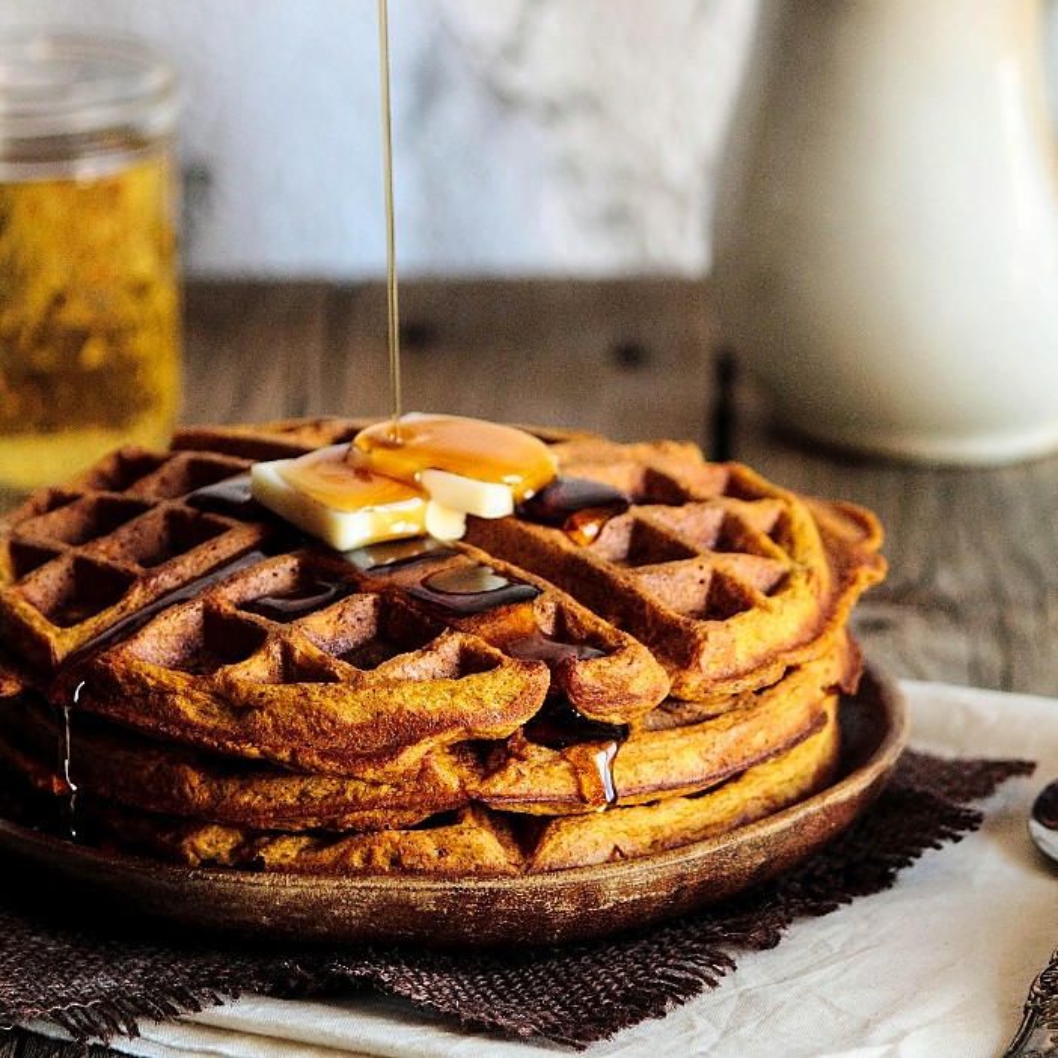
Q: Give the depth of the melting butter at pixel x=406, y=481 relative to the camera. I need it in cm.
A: 59.8 cm
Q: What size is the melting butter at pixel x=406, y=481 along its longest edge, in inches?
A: 2.5 in
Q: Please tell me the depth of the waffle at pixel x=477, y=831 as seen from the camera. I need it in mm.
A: 554 mm
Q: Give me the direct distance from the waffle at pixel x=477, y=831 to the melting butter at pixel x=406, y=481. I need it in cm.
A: 8.3 cm
